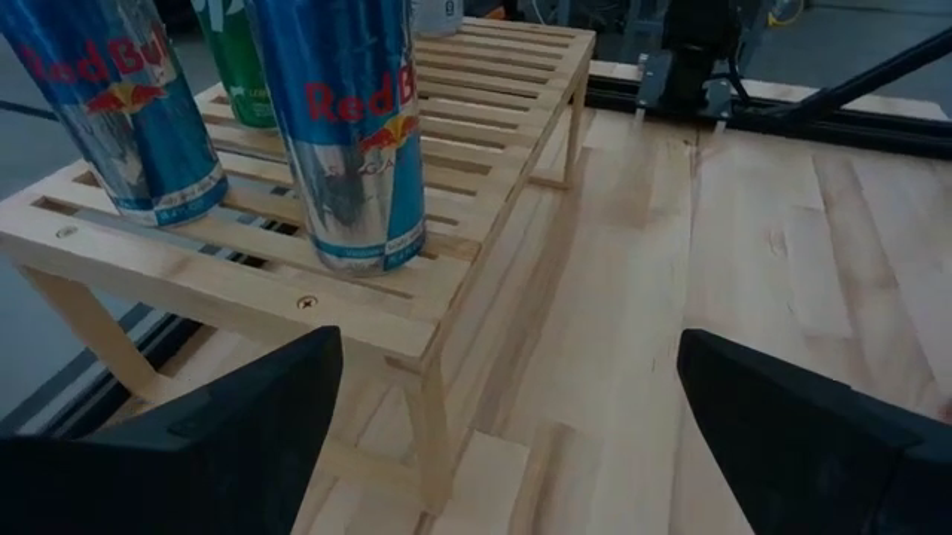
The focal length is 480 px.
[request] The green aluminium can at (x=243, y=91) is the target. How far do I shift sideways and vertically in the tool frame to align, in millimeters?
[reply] left: 147 millimeters, up: 60 millimeters
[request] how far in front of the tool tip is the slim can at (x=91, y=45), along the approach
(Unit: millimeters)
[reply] 98 millimeters
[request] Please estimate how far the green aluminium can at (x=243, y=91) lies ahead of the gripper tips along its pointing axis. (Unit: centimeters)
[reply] 19.8 centimeters
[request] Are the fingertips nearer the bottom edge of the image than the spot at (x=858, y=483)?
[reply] no
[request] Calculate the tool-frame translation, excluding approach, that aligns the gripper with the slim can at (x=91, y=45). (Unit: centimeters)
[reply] left: 15.4 centimeters, up: 7.4 centimeters
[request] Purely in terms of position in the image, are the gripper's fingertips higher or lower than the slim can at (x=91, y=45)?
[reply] lower
